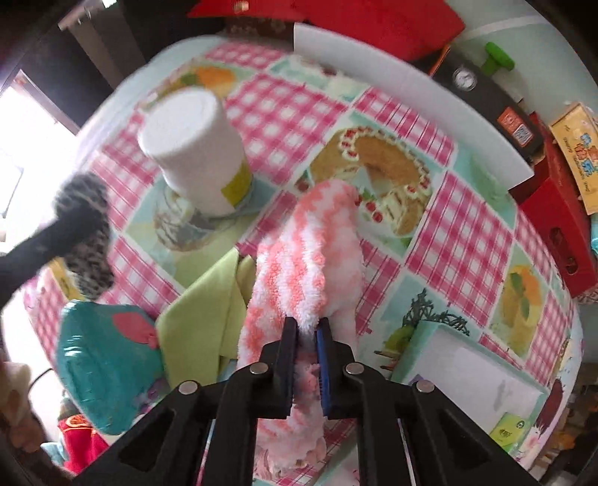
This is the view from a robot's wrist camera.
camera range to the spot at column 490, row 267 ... 18.6 centimetres
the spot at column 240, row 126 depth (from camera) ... 19.8 centimetres
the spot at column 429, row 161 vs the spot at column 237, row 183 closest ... the spot at column 237, row 183
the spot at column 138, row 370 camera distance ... 10.1 centimetres
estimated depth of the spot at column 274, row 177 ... 19.3 centimetres
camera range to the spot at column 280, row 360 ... 8.2 centimetres
